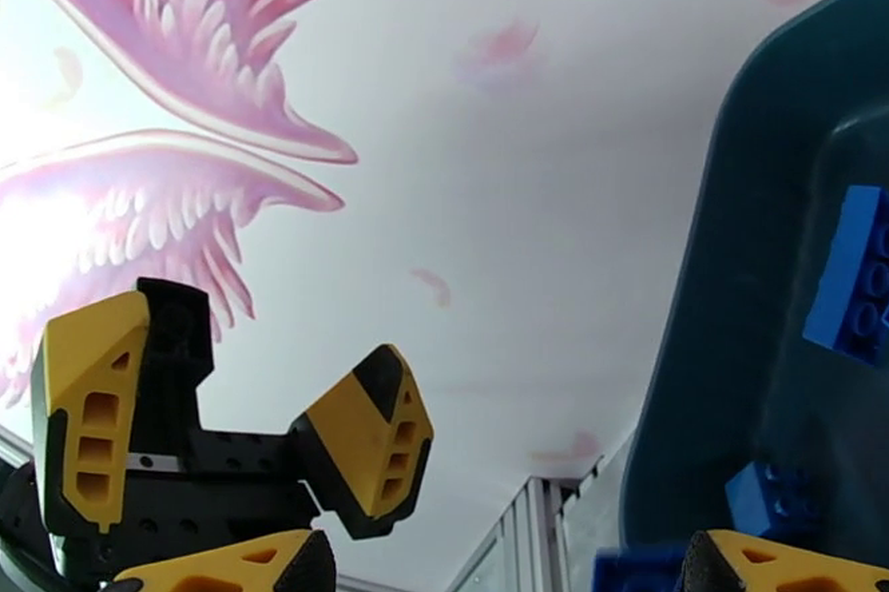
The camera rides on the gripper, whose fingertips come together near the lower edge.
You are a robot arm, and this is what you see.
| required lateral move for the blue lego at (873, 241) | right |
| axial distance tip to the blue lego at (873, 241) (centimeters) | 10.4 |
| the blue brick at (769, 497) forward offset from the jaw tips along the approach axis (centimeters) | 6.8 |
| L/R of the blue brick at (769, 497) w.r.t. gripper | right |
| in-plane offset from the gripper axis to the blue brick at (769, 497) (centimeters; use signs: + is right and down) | (9.8, 7.2) |
